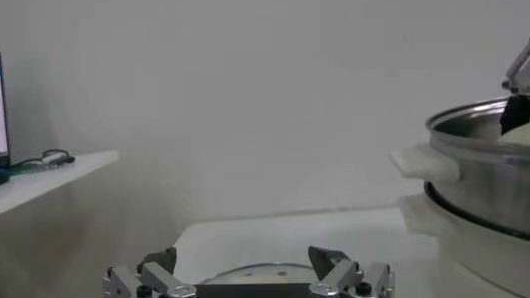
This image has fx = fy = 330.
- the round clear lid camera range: 0.52 m
